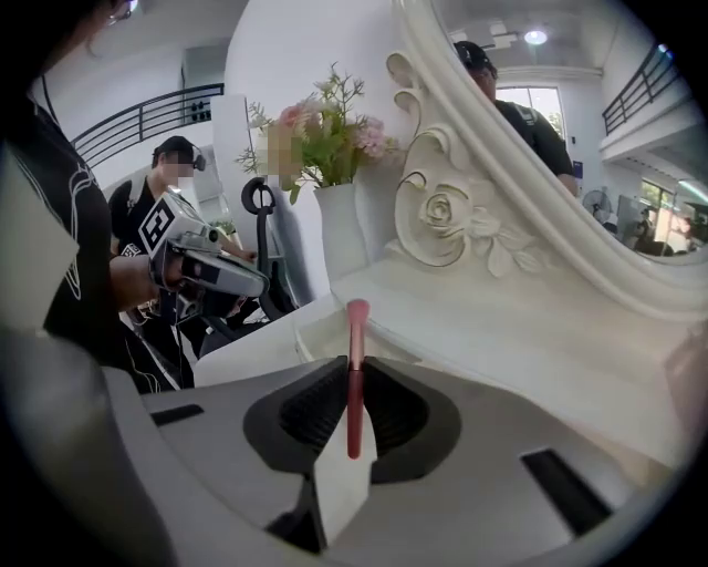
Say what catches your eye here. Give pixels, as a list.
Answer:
- pink makeup brush (355, 342)

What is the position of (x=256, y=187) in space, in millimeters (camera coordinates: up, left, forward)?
(472, 514, 719)

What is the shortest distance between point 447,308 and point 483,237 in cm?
9.6

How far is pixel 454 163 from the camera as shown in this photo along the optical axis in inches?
6.09

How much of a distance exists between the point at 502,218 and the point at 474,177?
5.6cm

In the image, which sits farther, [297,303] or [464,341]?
[297,303]

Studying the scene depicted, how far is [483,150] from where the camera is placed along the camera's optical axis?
11.7cm

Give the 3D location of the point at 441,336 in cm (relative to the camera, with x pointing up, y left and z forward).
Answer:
(-5.4, -8.2, 14.6)

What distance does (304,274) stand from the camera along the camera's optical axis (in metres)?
0.906

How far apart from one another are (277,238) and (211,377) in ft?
3.506

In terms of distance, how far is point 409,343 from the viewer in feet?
0.481

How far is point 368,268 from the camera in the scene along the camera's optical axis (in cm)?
29.8

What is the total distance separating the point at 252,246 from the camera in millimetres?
1075

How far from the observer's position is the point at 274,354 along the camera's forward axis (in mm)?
260

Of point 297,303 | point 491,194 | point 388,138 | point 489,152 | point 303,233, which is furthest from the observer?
point 297,303

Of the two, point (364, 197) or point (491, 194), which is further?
point (364, 197)

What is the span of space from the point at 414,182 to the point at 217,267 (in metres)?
0.267

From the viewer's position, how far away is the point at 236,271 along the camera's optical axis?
163mm
